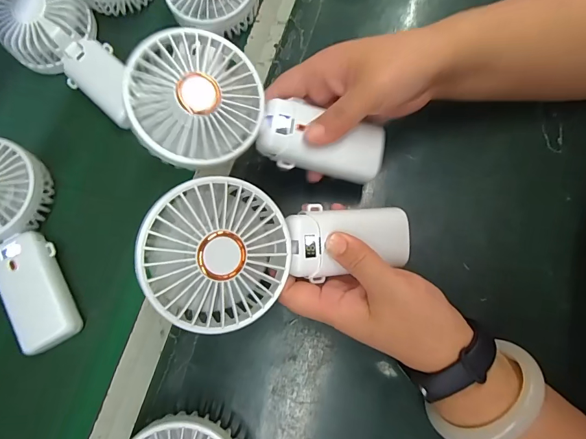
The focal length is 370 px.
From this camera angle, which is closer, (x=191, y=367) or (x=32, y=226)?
(x=191, y=367)

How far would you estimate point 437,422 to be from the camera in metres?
0.25

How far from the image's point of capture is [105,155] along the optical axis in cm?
35.0

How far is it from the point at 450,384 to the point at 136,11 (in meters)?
0.45

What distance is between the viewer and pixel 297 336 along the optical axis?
0.971ft

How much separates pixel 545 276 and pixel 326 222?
19.5cm

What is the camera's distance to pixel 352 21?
1.206 ft

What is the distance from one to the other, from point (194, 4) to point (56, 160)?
19.7 centimetres

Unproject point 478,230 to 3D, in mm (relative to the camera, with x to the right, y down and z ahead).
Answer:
(154, 9, 318)

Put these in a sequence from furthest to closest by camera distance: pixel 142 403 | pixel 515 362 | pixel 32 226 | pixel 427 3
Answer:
pixel 427 3 → pixel 32 226 → pixel 142 403 → pixel 515 362

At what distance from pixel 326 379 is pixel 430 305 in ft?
0.35

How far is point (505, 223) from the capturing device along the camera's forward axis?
320 mm

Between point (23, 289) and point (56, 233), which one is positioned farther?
point (56, 233)

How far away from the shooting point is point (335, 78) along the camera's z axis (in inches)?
10.24

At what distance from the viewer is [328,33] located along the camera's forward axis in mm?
365

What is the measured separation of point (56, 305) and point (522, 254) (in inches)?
14.80

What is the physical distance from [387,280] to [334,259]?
0.04 m

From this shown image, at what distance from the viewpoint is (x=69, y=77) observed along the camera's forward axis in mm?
350

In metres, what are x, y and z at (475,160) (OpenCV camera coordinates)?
(0.160, -0.052, 0.337)

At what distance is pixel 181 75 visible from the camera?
0.23 meters

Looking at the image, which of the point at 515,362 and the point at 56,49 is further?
the point at 56,49

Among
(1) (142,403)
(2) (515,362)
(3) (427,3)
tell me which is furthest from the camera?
(3) (427,3)

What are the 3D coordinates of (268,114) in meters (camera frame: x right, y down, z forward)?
(-0.018, -0.075, 0.266)
